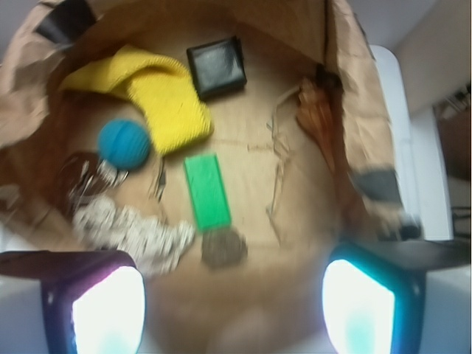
> What distance separates the black wallet located at (217, 68) from the camera, in cm?
The scene depth at the black wallet located at (217, 68) is 20.9 cm.
> How far into the scene is the blue ball located at (123, 140), counting from the camera, in cm?
The photo places the blue ball located at (123, 140) at a depth of 18.1 cm.
> How much length does the green block located at (202, 167) have, in cm?
A ruler laid along the green block located at (202, 167) would read about 6.1 cm.
> Give your best guess for how wide the black wallet located at (217, 68) is. I need it in cm.
The black wallet located at (217, 68) is roughly 4.6 cm across.
> will need to grip the blue ball located at (123, 140), how wide is it
I need it in cm.
The width across the blue ball located at (123, 140) works out to 4.0 cm.
> Is the green block located at (202, 167) small enough across to fit a 6.8 cm opening? Reply YES or NO.
YES
